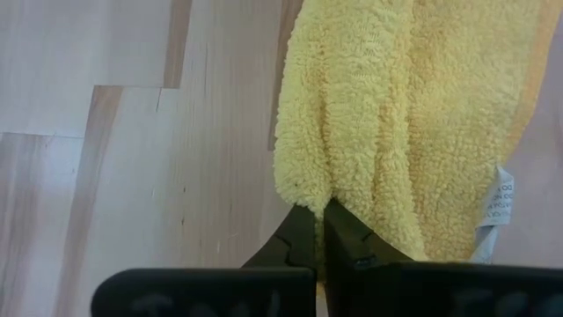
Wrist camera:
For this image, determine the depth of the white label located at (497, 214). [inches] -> 3.9 in.
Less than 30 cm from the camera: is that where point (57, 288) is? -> Yes.
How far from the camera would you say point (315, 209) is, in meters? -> 0.093 m.
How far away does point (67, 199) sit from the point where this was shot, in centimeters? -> 11.1 cm.
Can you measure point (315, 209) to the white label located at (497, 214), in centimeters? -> 6.4 cm.
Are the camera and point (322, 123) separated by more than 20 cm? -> No.
